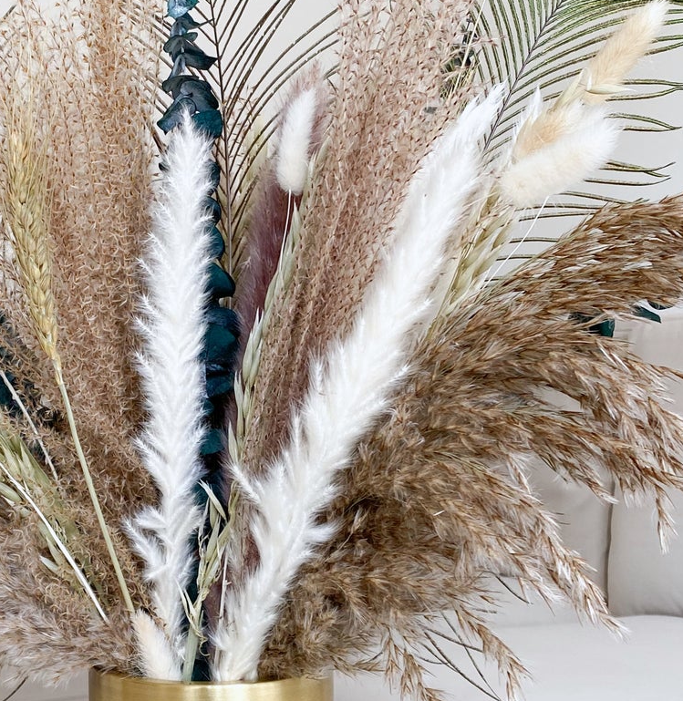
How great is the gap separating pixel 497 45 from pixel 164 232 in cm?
20

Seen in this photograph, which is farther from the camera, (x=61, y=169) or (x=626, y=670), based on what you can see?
(x=626, y=670)

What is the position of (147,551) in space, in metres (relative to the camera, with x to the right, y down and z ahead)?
(-0.09, 0.09, 0.53)

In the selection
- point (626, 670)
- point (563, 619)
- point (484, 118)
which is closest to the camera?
point (484, 118)

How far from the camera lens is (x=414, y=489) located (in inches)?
20.0

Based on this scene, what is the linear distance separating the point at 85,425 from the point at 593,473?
0.76ft

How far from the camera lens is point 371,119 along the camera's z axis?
0.52 m

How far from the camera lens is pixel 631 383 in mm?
489

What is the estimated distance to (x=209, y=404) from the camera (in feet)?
1.89

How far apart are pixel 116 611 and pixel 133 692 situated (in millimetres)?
39

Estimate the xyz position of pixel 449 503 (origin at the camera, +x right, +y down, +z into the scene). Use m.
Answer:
(0.04, 0.06, 0.49)

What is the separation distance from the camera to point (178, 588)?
1.78ft

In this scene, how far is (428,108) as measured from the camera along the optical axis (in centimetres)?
54

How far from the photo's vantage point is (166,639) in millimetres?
546

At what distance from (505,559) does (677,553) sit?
1.46 m

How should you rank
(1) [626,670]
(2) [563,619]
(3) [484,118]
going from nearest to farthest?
(3) [484,118]
(1) [626,670]
(2) [563,619]

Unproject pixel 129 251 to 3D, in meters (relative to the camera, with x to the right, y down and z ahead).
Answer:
(-0.10, -0.05, 0.56)

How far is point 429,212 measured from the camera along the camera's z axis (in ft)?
1.58

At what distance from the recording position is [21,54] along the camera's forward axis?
54 centimetres

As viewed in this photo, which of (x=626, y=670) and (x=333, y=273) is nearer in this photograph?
(x=333, y=273)

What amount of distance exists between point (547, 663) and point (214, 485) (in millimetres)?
1041

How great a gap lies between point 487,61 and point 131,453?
0.30 metres

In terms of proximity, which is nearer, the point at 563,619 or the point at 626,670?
the point at 626,670
